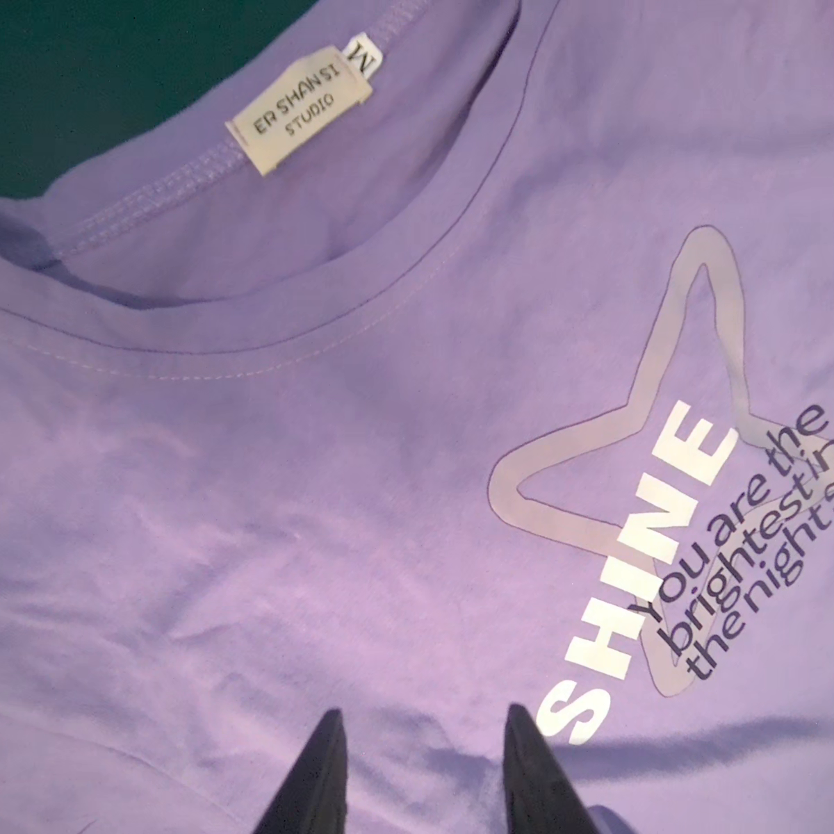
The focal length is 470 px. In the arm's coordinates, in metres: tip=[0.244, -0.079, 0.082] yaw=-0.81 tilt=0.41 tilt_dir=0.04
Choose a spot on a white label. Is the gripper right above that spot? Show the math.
White label: at (319, 88)
Going straight down, the gripper lands at: (364, 573)
Gap right in the picture ≈ -0.010 m
Gap up in the picture ≈ 0.142 m
Picture right, in the arm's axes = (cos(yaw), sin(yaw)) = (cos(-0.81), sin(-0.81)) = (0.689, -0.724)
Picture up, in the arm's axes = (-sin(yaw), cos(yaw)) = (0.724, 0.689)
Move = gap right × picture right + gap up × picture up = -0.010 × (0.689, -0.724) + 0.142 × (0.724, 0.689) = (0.096, 0.105) m
New position = tip + move = (0.244, -0.079) + (0.096, 0.105) = (0.340, 0.026) m
Length of the move = √(0.096² + 0.105²) = 0.142 m
Lined up (within 0.02 m)? 0.142 ≥ 0.02, so no
